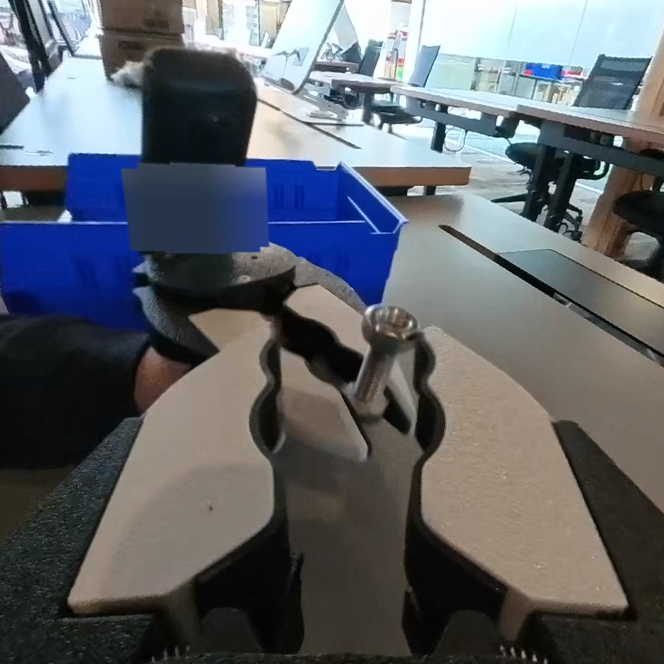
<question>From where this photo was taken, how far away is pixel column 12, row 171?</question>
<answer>63.4 cm</answer>
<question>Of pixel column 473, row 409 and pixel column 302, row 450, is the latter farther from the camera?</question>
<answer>Yes</answer>
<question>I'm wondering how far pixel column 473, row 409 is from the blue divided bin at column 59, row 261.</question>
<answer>33.0 cm</answer>
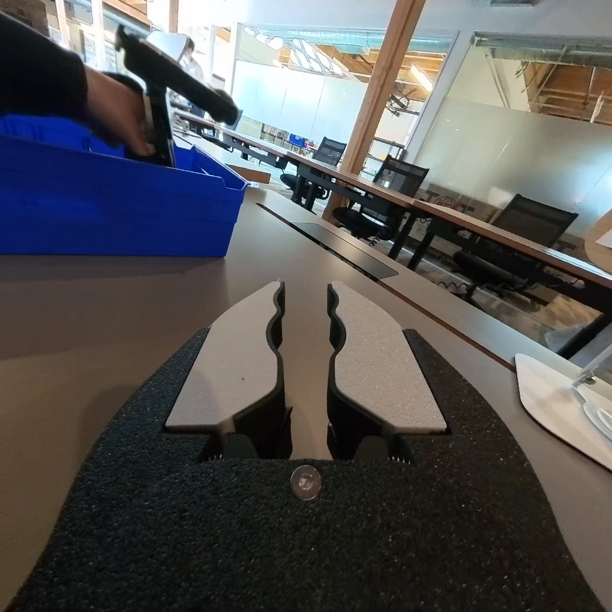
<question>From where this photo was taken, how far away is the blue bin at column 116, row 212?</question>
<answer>25.0 cm</answer>
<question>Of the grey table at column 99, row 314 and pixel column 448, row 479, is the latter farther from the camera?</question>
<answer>No</answer>
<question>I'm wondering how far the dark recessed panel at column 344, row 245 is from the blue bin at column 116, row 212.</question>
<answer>43.2 cm</answer>
